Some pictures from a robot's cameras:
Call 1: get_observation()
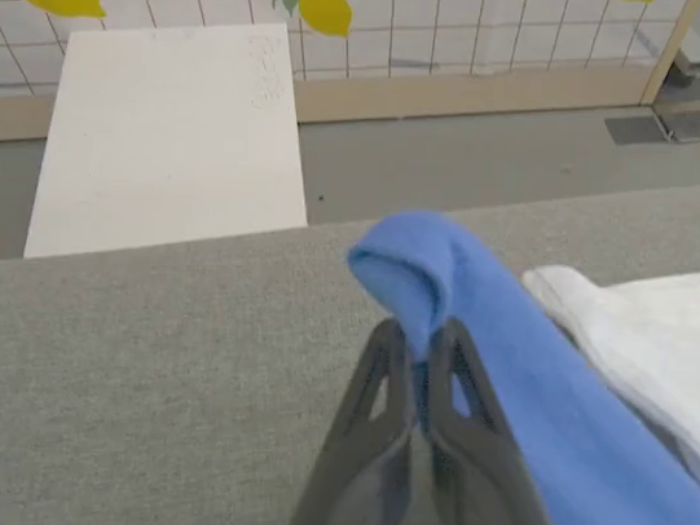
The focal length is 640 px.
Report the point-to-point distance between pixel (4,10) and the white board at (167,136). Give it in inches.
8.3 inches.
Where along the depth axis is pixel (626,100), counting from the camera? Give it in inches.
30.5 inches.
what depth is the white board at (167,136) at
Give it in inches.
22.6 inches.
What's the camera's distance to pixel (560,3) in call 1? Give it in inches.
25.9 inches.
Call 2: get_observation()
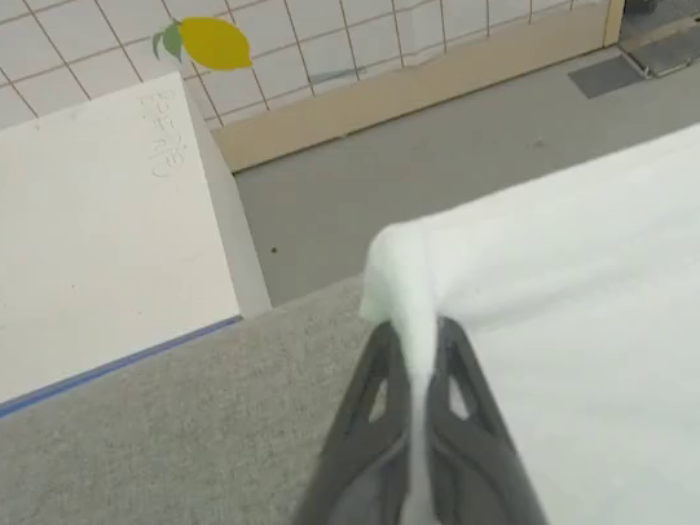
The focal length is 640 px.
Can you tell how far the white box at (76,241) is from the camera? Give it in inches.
19.7 inches.
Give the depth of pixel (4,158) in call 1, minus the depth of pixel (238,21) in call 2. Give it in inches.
7.7 inches.
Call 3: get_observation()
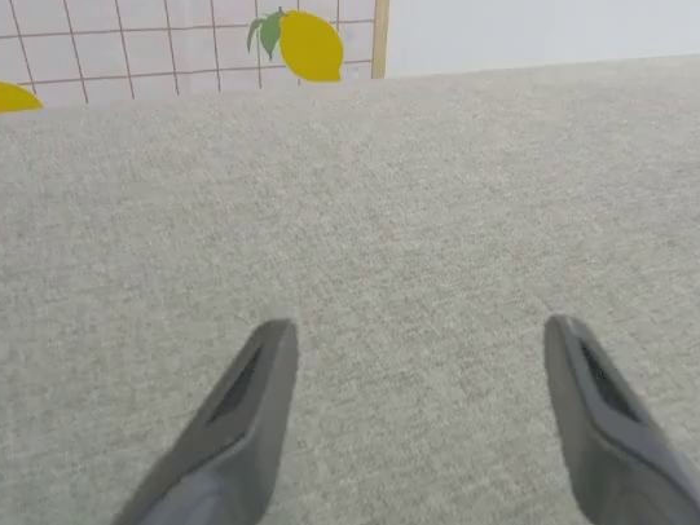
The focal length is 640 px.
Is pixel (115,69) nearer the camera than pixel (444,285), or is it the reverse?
Pixel (444,285).
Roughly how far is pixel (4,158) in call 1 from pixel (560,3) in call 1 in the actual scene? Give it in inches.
25.5 inches.
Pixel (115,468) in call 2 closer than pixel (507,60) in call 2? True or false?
True.
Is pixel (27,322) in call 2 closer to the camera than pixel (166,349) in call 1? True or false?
False.
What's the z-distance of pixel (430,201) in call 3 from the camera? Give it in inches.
8.0 inches.
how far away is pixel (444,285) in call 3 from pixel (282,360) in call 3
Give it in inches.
3.1 inches.
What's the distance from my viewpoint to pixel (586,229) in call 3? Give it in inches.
7.6 inches.
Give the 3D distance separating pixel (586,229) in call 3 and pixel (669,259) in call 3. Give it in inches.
1.0 inches.
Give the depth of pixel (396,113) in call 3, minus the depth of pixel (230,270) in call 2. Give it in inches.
-7.8 inches.
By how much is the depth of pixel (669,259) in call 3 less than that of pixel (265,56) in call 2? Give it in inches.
16.5 inches.
